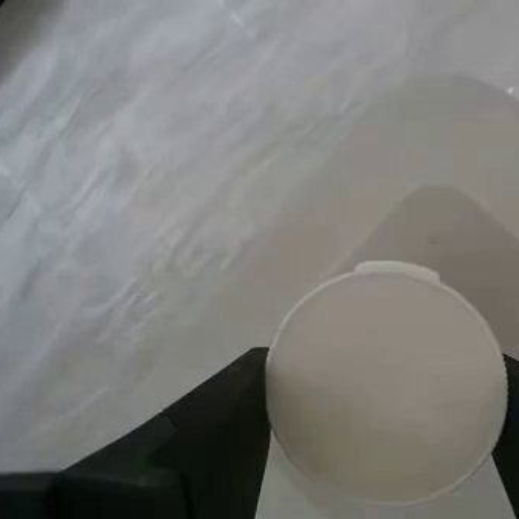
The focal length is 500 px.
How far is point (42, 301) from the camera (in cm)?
19.6
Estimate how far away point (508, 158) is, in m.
0.161
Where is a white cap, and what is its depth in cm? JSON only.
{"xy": [388, 377], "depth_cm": 9.5}
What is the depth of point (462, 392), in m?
0.093
